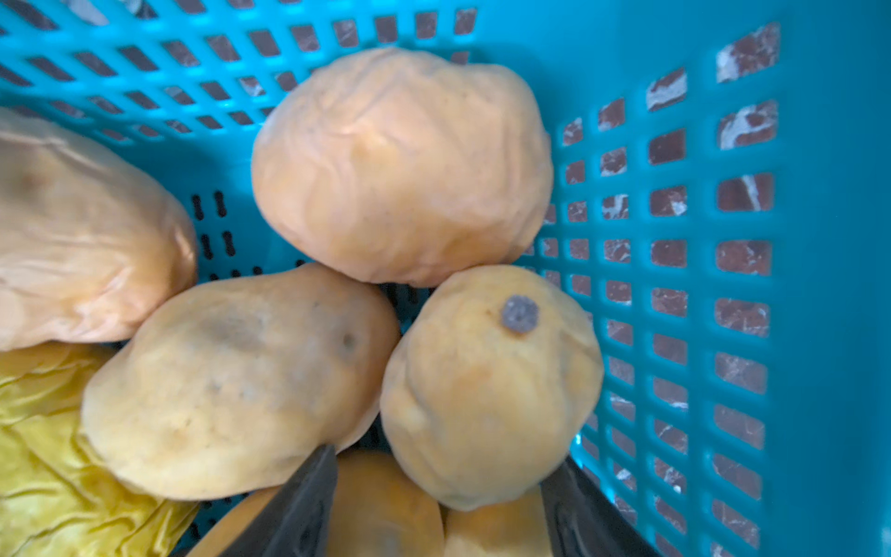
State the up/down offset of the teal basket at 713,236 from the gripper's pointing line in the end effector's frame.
0.065 m up.
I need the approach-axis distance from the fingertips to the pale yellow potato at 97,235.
0.020 m.
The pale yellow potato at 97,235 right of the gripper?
No.
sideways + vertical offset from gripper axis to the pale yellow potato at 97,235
0.095 m to the left, then 0.060 m up.
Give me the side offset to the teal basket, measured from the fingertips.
0.061 m to the right.
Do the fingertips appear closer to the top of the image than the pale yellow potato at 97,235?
No.
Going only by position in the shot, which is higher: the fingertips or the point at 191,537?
The fingertips.
